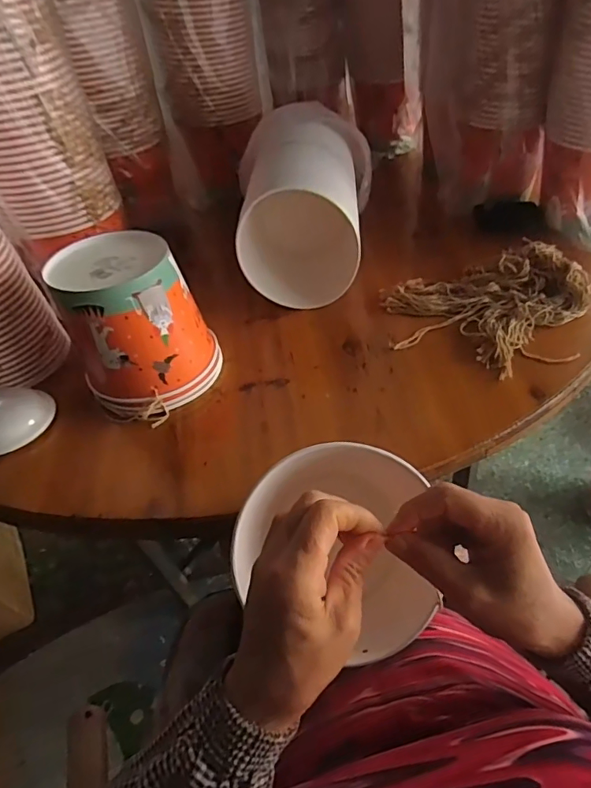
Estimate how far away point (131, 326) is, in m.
0.498
